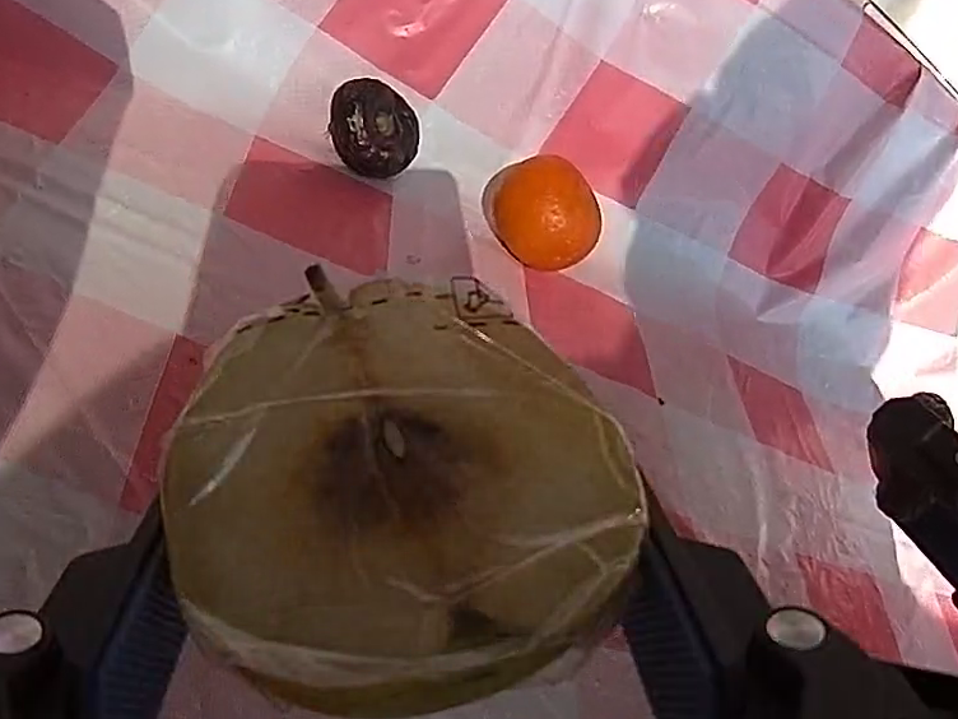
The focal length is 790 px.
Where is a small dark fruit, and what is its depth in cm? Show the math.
Pixel: (372, 126)
Endpoints: (374, 79), (374, 177)
Size in the image = 177 - 79 = 98 px
Real size ≈ 3.7 cm
Distance = focal length * real size / size in the image = 790 * 3.7 / 98 = 29.8 cm
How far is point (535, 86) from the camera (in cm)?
31.3
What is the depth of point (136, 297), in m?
0.194
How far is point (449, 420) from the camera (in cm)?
10.4
